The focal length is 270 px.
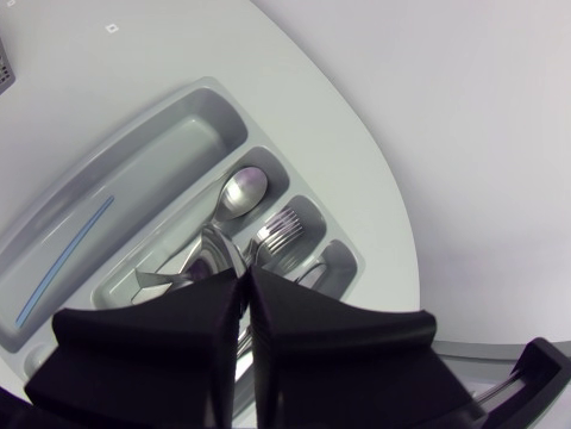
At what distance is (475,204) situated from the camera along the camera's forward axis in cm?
43.2

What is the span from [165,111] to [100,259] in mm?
159

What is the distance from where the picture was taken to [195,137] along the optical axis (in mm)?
289

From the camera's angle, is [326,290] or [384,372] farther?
[326,290]

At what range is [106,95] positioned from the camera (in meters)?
0.240

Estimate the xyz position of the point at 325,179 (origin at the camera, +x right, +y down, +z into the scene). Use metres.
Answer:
(0.058, -0.050, 0.384)

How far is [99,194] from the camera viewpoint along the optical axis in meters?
0.223

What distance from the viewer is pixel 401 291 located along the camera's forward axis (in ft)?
1.450

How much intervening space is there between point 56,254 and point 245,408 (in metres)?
0.243

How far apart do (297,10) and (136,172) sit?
39.0 centimetres

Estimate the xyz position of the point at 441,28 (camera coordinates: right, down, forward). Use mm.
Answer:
(239, -258, 272)

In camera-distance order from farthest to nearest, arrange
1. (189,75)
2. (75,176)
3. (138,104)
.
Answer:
(189,75)
(138,104)
(75,176)

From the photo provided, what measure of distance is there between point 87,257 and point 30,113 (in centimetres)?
18.4

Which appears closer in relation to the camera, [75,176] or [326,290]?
[75,176]

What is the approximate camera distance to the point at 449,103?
350mm

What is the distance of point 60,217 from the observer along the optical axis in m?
0.194

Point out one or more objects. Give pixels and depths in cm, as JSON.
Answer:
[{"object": "thin blue stick", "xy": [56, 267], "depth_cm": 18.4}]

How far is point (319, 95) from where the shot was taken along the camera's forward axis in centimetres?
41.5
